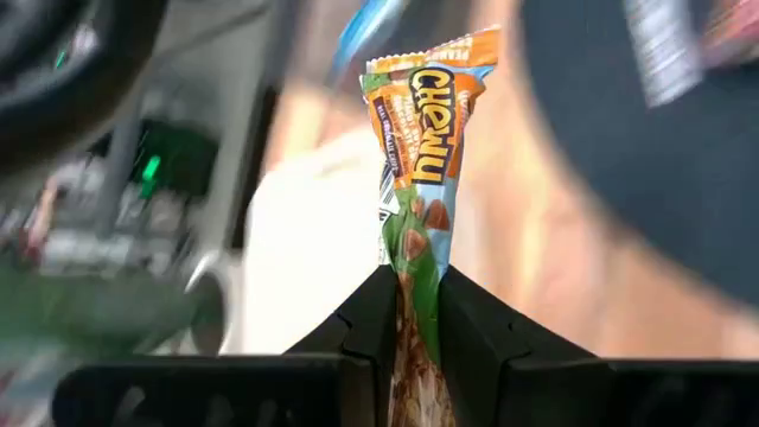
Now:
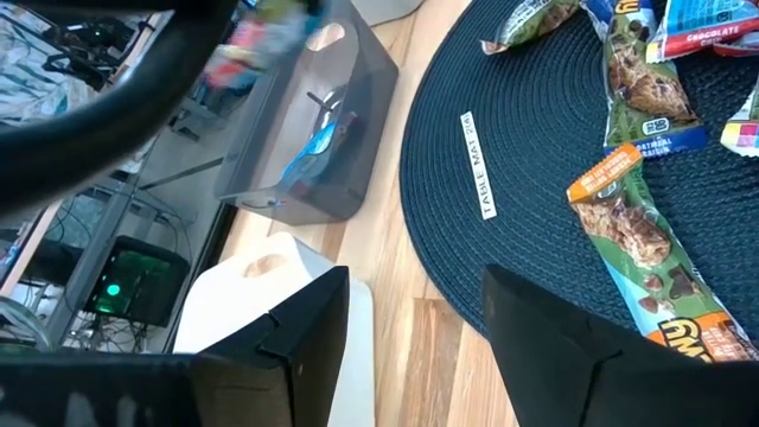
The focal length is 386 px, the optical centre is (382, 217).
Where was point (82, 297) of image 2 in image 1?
[125, 170]
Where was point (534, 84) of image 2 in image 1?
out of view
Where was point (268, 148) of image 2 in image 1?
[318, 2]
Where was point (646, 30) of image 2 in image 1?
out of view
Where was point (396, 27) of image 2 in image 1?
out of view
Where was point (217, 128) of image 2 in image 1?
out of view
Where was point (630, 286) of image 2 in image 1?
out of view
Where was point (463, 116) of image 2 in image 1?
out of view
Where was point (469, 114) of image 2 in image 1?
out of view
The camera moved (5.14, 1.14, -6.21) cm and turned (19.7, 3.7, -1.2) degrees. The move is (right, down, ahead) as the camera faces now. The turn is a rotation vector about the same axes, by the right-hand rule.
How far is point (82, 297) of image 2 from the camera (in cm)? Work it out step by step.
In image 1: (125, 170)
Lens distortion: small
Corrected for the turn = (125, 170) rotated by (-19.7, -3.7, 1.2) degrees = (83, 299)
Shift in y = 299 - 297 = 2 px, too small to triangulate
Estimated depth ~ 242.3 cm
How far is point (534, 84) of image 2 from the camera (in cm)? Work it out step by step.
In image 1: out of view, so can't triangulate
Estimated depth ~ 27.4 cm
